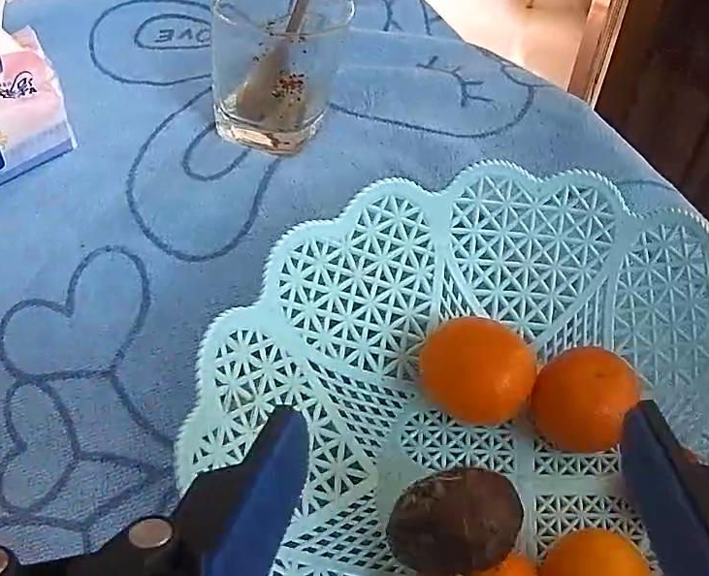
### What is the distance between the camera and the dark brown fruit at column 457, row 522? Report lengths in m.
Approx. 0.141 meters

### Camera-to-point column 351, row 544 range? Report lengths in m.
Approx. 0.184 meters

### How far does the camera sit from the mint lattice basket at column 568, row 250? Report lengths in m.
Approx. 0.226 meters

